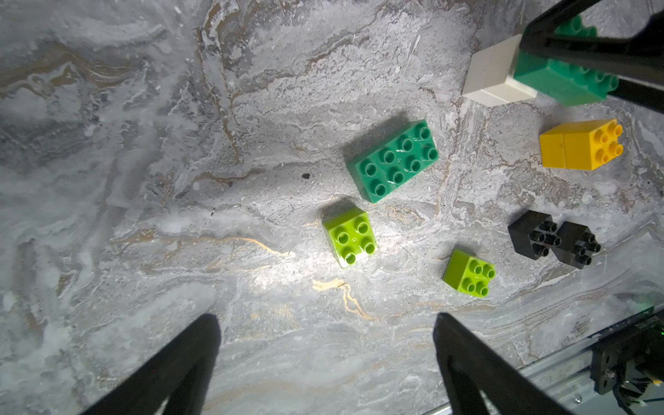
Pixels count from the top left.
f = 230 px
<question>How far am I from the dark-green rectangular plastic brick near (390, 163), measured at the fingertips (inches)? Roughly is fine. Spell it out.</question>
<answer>Four inches</answer>
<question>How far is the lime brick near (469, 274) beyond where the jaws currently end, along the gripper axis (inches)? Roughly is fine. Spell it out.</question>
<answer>Four inches</answer>
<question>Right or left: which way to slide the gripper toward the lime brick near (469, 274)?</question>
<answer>Right</answer>
